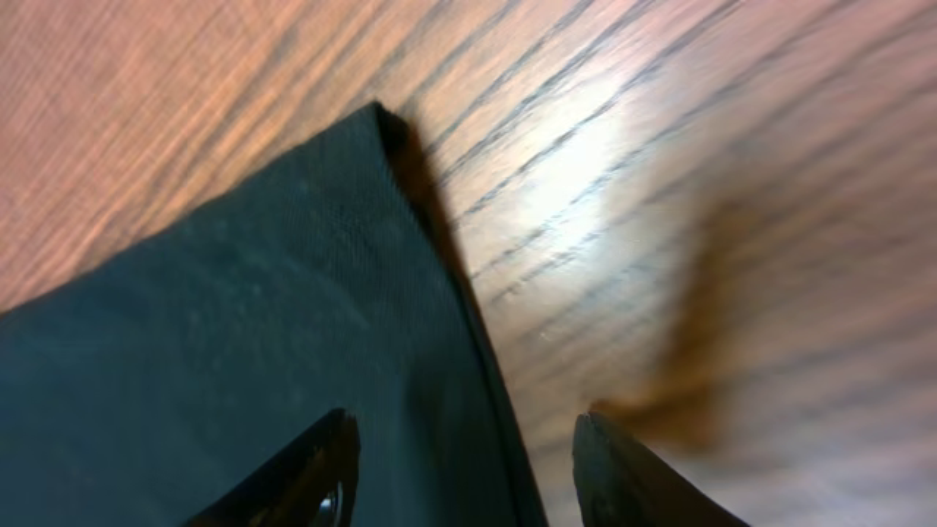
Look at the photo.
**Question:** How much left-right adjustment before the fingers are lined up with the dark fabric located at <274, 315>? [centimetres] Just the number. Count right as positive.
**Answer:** -5.3

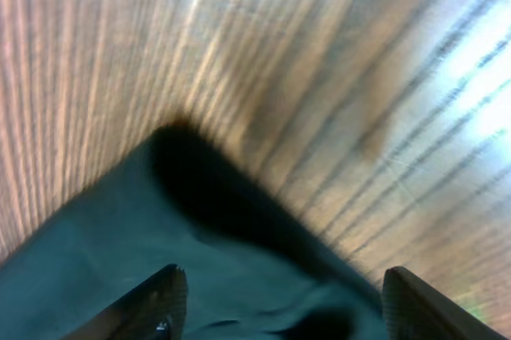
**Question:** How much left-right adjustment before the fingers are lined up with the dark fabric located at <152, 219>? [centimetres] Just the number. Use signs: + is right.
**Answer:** -5.9

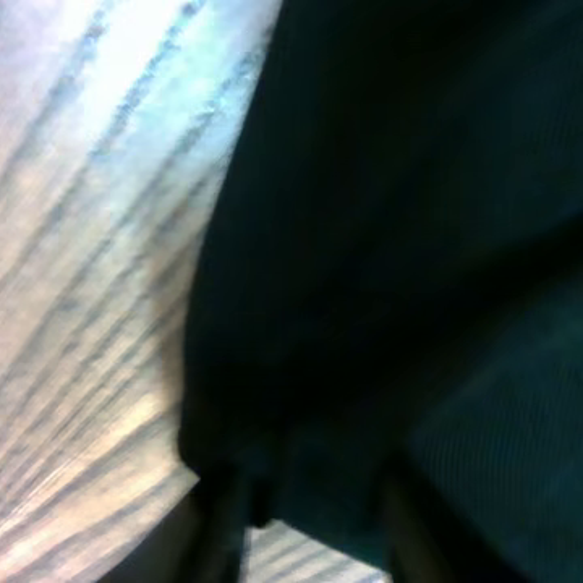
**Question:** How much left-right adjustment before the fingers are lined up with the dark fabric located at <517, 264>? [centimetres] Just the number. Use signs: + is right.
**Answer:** 3.1

